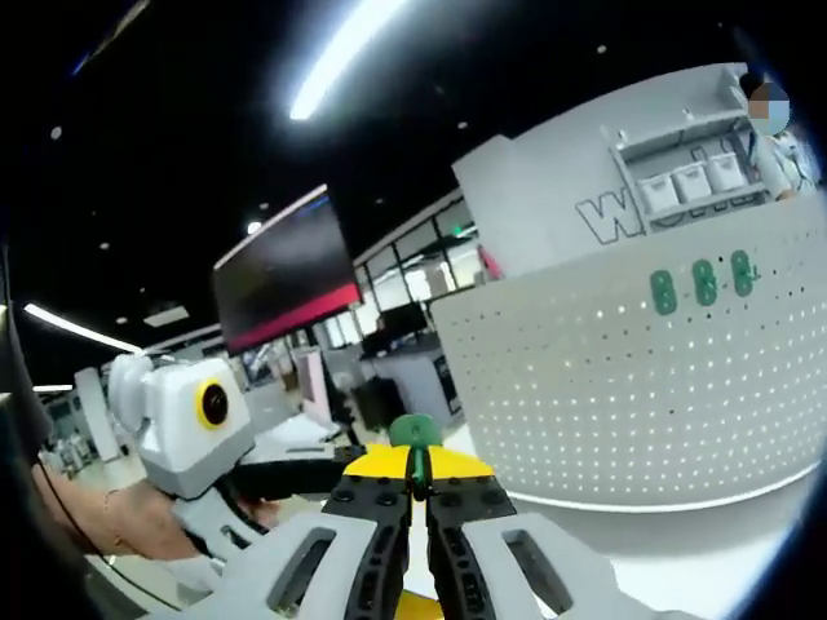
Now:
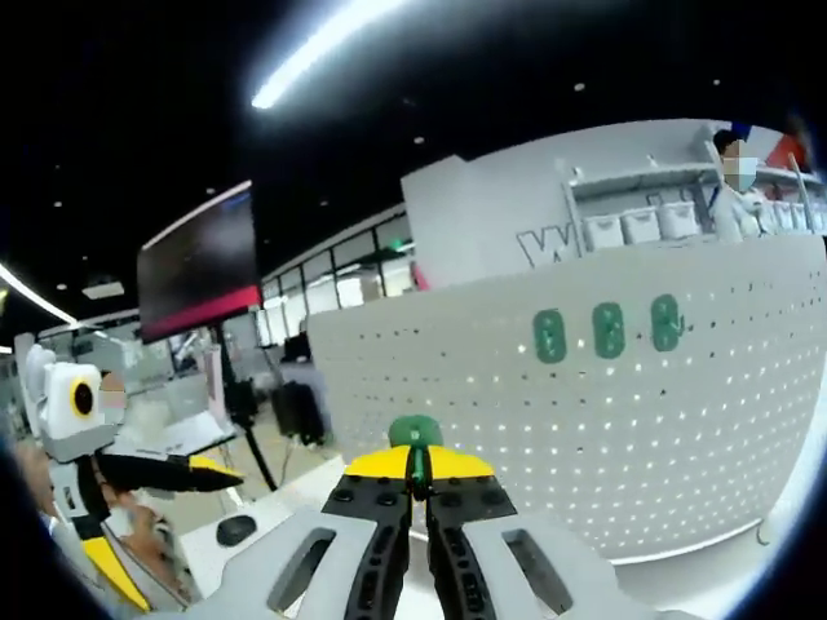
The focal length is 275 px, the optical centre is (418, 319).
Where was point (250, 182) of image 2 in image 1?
[324, 186]
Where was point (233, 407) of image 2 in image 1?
[333, 406]
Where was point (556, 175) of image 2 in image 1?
[602, 140]
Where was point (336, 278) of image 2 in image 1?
[403, 271]
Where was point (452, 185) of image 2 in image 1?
[502, 165]
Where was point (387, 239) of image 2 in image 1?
[447, 226]
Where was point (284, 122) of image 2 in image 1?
[325, 129]
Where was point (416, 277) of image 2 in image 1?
[485, 259]
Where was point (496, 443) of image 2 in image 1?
[624, 392]
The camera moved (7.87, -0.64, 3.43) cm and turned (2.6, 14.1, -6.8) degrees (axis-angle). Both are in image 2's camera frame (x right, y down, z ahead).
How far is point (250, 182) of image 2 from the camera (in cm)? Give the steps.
Same point in image 1: (324, 186)
Lens distortion: too large to triangulate
Depth by eye ≈ 54.9 cm
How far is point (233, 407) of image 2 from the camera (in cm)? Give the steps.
Same point in image 1: (333, 406)
Lens distortion: too large to triangulate
Depth by eye ≈ 74.2 cm
